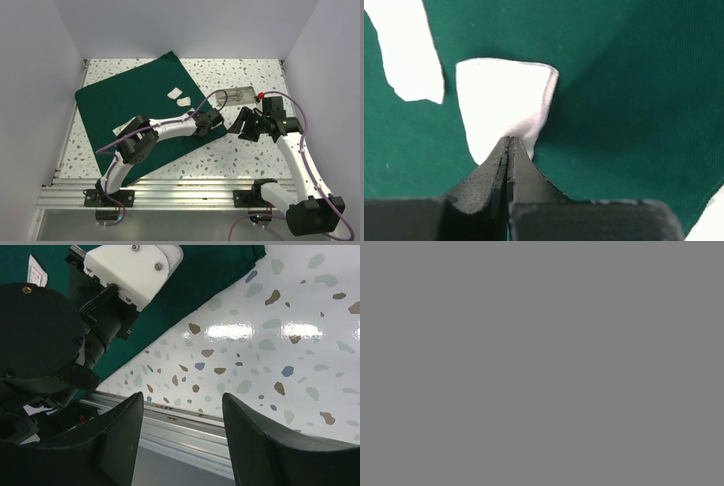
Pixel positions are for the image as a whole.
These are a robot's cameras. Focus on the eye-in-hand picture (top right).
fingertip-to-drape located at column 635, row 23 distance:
8.4 centimeters
